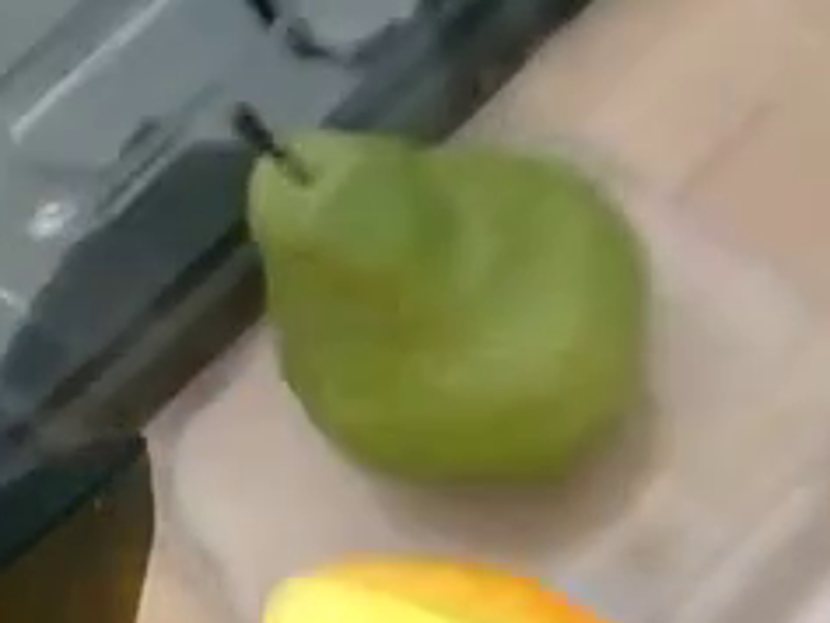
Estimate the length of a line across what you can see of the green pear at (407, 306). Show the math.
Actual span ≈ 7.8 cm
Endpoints: (267, 306), (646, 306)
Span in the image = 646 - 267 = 379 px
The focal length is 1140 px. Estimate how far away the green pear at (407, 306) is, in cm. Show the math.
Depth = focal length × actual span / span in the image = 1140 × 7.8 / 379 = 23.5 cm
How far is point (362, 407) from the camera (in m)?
0.232
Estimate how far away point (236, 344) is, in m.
0.291
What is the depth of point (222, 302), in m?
0.288
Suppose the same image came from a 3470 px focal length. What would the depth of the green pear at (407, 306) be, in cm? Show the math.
Depth = focal length × actual span / span in the image = 3470 × 7.8 / 379 = 71.4 cm
